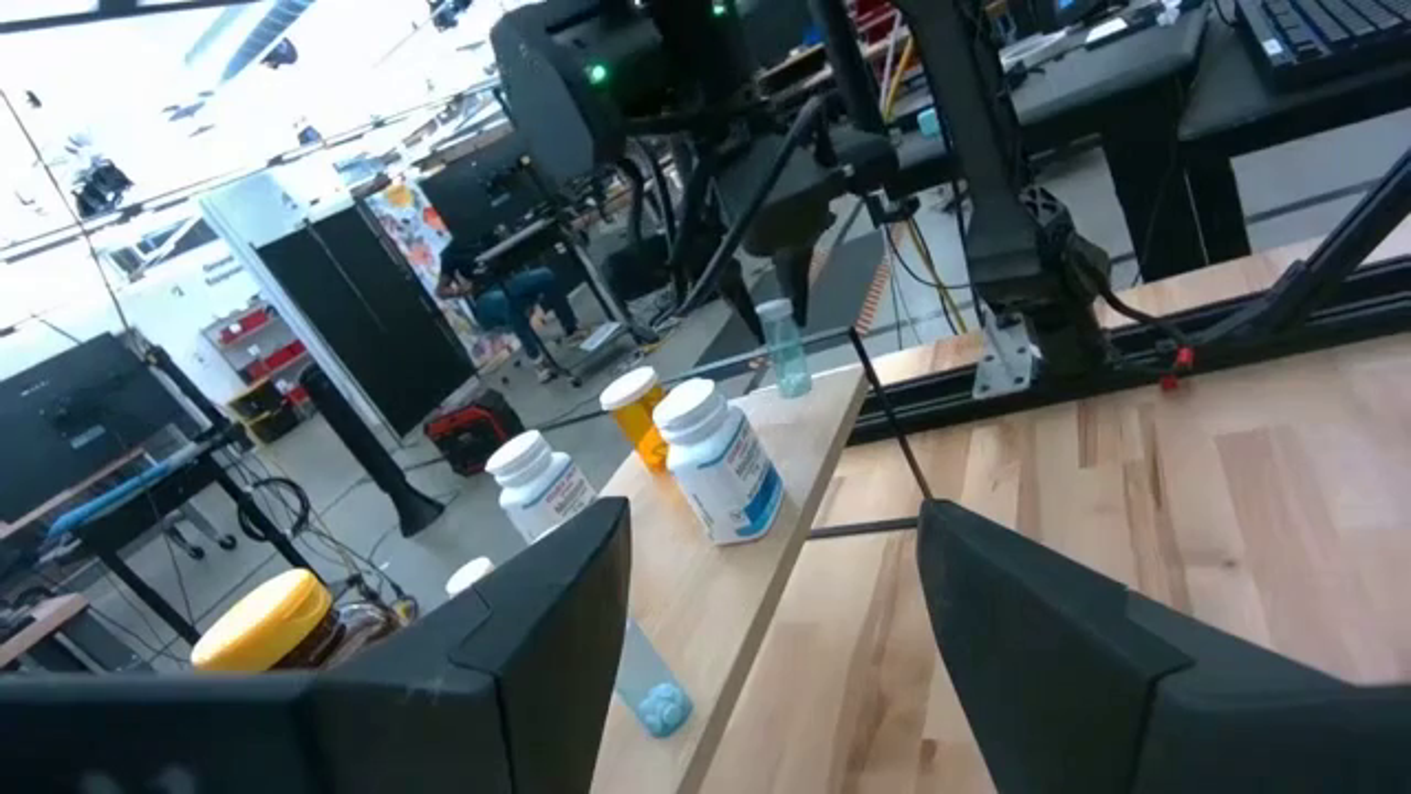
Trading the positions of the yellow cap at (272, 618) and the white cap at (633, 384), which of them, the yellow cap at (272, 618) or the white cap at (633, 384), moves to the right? the yellow cap
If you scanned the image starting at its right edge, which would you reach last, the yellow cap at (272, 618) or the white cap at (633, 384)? the yellow cap
